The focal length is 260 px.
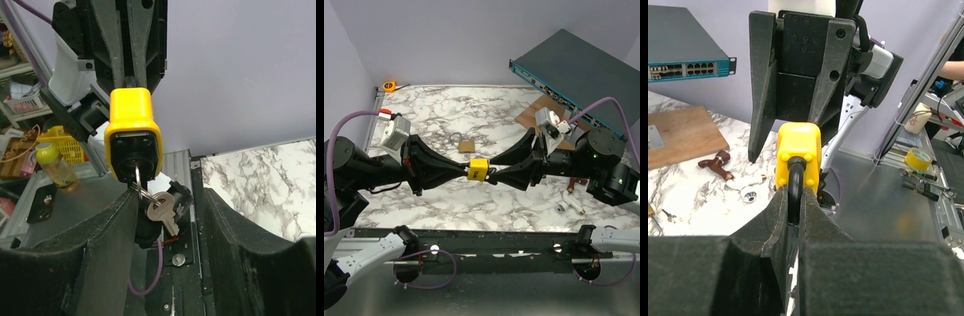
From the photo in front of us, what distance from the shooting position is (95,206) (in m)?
0.788

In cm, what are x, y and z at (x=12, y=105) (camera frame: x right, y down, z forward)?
(-121.8, -43.9, 226.5)

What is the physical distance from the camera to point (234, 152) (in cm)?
79.9

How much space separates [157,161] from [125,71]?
0.076 meters

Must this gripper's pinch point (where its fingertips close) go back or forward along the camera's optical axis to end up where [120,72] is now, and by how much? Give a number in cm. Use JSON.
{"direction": "forward", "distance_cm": 2.5}

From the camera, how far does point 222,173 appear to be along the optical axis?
749mm

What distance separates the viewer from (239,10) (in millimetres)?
574

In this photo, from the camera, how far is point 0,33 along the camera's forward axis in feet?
6.388

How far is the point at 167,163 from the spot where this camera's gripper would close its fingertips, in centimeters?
69.5

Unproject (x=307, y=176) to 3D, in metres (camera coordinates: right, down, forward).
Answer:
(0.399, 0.050, 0.654)

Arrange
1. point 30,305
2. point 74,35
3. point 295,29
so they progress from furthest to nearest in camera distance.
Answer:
1. point 295,29
2. point 74,35
3. point 30,305

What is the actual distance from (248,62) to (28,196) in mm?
812

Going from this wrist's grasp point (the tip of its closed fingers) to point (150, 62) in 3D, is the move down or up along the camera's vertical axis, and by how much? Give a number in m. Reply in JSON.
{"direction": "up", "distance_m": 0.104}

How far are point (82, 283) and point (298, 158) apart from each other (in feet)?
2.528

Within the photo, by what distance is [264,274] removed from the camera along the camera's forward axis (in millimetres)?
43

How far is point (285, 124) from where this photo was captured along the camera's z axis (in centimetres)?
77.4

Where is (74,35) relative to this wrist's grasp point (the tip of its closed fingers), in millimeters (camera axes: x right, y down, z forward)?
(-109, -170, 176)

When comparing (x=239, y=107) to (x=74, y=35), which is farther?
(x=239, y=107)

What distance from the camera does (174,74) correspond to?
2.254ft

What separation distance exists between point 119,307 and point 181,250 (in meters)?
0.538

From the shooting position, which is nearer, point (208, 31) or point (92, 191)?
point (208, 31)

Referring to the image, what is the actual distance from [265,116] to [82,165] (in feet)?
2.101

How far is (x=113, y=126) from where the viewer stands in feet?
0.422

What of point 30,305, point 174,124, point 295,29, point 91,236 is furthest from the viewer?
point 174,124

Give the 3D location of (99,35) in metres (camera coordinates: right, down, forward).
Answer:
(-0.045, -0.096, 0.205)

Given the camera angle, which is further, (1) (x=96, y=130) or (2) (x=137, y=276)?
(2) (x=137, y=276)

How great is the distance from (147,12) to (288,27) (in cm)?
55.9
